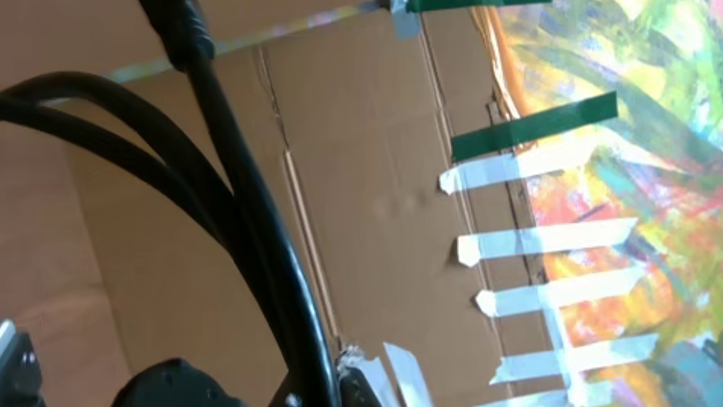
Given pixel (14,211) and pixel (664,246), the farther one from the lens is pixel (664,246).
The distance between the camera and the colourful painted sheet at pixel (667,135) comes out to 95.2 cm.
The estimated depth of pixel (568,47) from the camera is 94.0 cm.
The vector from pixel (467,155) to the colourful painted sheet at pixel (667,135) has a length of 37.5 cm.
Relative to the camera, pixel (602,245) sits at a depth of 96.2 cm.
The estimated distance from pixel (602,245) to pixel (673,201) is 15.5 cm.
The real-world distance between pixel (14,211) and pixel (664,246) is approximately 116.8 cm.
